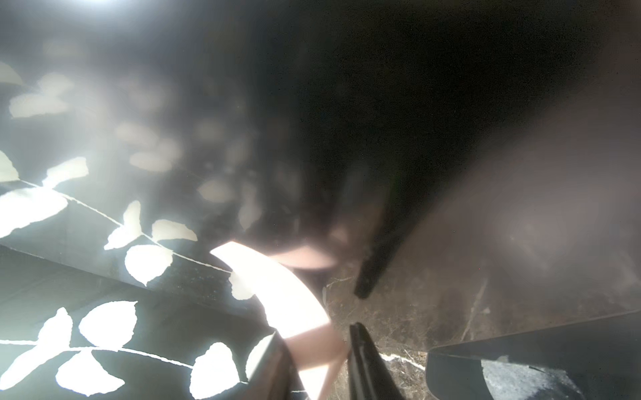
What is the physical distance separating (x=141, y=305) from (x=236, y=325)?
7.07 inches

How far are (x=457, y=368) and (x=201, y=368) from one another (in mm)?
449

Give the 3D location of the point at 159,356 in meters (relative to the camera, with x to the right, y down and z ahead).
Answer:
(-0.292, 0.263, 0.414)

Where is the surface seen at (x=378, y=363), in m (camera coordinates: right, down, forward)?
(0.019, 0.046, 0.069)

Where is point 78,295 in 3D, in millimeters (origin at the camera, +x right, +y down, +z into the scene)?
(-402, 143, 376)

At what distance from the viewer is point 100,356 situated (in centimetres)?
37.8

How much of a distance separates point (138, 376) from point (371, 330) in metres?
0.419

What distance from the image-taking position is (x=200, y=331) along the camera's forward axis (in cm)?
44.9

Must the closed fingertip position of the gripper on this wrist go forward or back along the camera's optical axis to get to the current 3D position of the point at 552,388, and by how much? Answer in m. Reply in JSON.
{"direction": "forward", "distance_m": 0.109}

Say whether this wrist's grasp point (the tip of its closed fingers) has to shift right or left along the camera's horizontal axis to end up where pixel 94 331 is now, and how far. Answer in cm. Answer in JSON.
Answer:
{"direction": "left", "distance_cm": 37.8}

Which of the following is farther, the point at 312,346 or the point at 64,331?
the point at 64,331

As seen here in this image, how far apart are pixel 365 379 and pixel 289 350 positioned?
2.5cm

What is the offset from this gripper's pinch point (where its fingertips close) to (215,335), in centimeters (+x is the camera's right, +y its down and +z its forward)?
(-20.9, 20.1, 36.4)

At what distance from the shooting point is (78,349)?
36.8cm

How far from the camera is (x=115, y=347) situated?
1.273ft

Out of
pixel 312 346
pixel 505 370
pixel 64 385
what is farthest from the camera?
pixel 64 385

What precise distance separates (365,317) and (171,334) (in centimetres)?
36.7

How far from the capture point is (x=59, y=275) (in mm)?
369

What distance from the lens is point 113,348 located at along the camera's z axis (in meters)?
0.387

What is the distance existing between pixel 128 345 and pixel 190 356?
10.5cm

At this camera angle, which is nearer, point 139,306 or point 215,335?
point 139,306

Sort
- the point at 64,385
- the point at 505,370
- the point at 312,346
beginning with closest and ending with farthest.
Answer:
the point at 312,346, the point at 505,370, the point at 64,385

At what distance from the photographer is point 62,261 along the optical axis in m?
0.374

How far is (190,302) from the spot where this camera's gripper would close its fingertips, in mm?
454

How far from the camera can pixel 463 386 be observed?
264 mm

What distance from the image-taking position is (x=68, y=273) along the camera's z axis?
37.4 cm

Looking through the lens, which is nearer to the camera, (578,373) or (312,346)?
(312,346)
